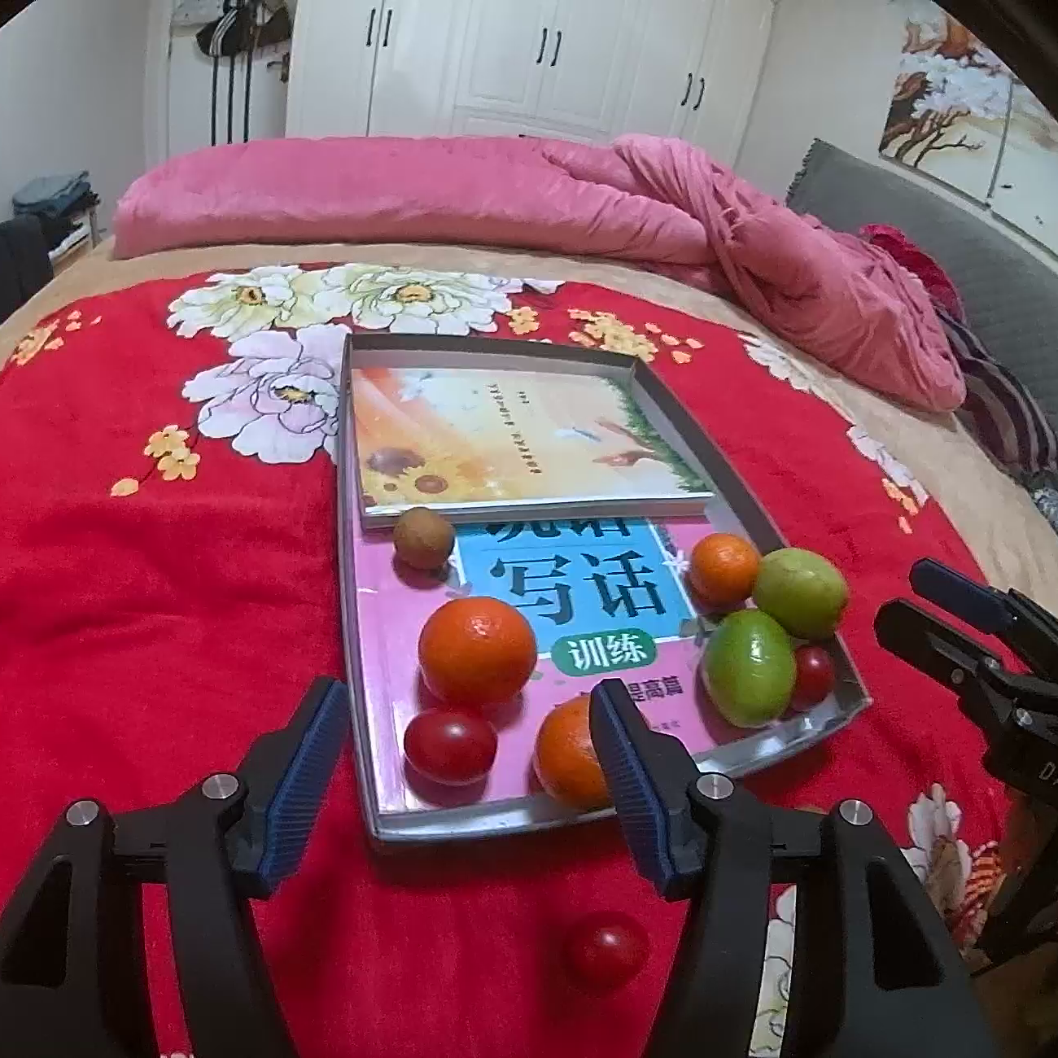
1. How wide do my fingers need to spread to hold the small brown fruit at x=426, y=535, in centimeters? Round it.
Maybe 3 centimeters.
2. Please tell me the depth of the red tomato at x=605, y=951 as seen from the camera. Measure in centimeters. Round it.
Close to 12 centimeters.
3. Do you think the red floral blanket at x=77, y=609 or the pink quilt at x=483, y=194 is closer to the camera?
It's the red floral blanket.
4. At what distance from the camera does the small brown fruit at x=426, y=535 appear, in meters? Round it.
I'd say 0.21 meters.
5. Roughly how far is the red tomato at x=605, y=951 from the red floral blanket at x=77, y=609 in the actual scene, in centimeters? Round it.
It comes to 25 centimeters.
